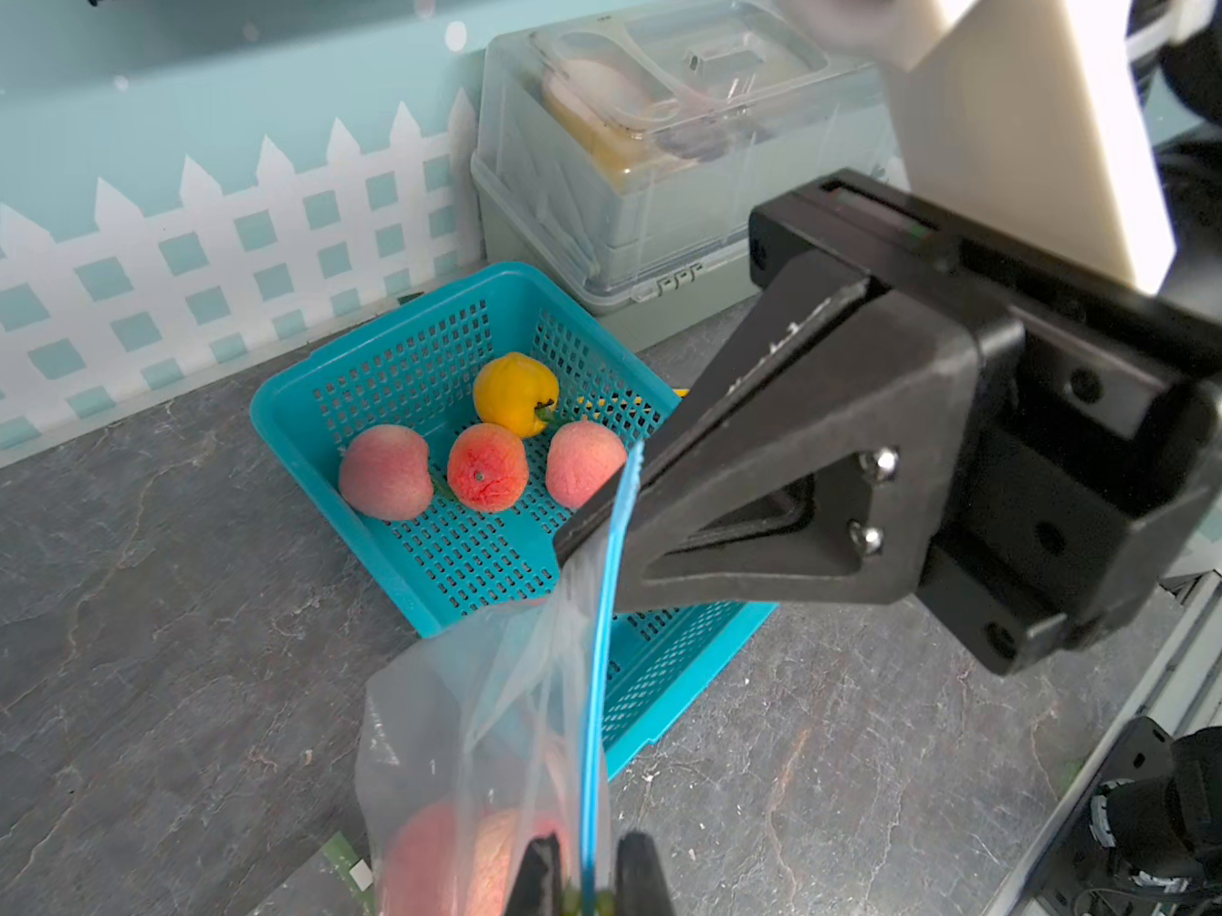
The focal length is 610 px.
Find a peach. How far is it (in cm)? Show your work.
Position in the image: (384, 469)
Endpoints: (339, 472), (429, 472)
Size in pixels = 429 - 339 = 90 px
Physical size ≈ 6.8 cm
Depth = focal length * physical size / size in pixels = 610 * 6.8 / 90 = 46.1 cm
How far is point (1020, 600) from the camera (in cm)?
12.4
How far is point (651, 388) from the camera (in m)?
0.501
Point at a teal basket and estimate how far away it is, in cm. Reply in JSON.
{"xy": [457, 560], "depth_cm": 50.8}
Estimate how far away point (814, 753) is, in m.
0.477
